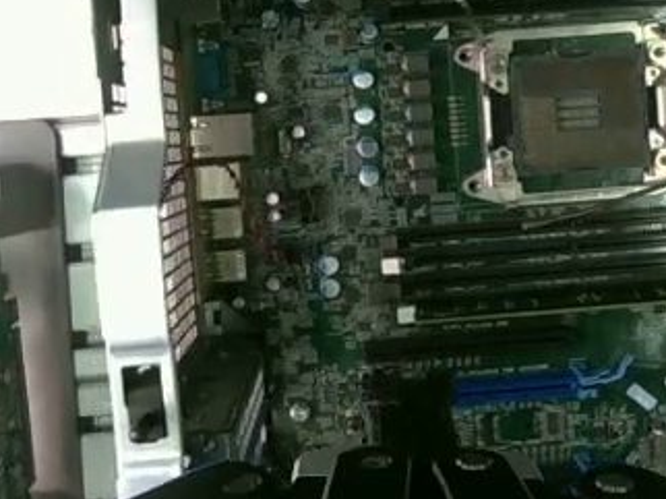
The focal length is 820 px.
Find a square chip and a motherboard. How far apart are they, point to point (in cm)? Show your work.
Square chip: pixel (580, 106), depth: about 35.0 cm
Motherboard: pixel (542, 168), depth: about 35.0 cm
Gap in the image plane: about 3.1 cm
Depth gap = 35.0 - 35.0 = 0.0 cm
Straight-line distance = sqrt(gap in the image plane^2 + depth gap^2) = sqrt(3.1^2 + 0.0^2) = 3.1 cm
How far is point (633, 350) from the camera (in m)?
0.356
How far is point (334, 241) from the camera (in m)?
0.352
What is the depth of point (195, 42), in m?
0.339
